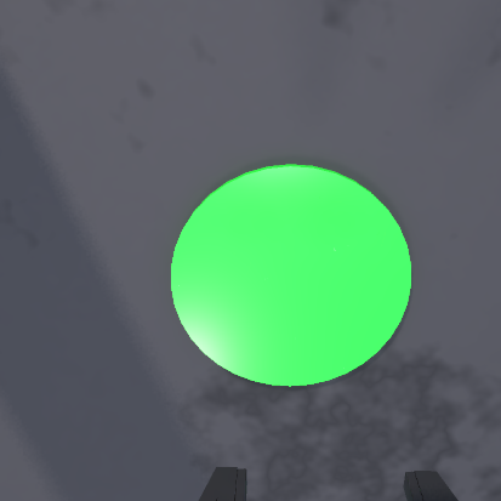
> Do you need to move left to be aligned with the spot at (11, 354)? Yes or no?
yes
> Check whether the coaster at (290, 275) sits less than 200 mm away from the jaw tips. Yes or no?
yes
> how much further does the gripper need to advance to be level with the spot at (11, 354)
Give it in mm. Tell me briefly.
Approximately 88 mm.
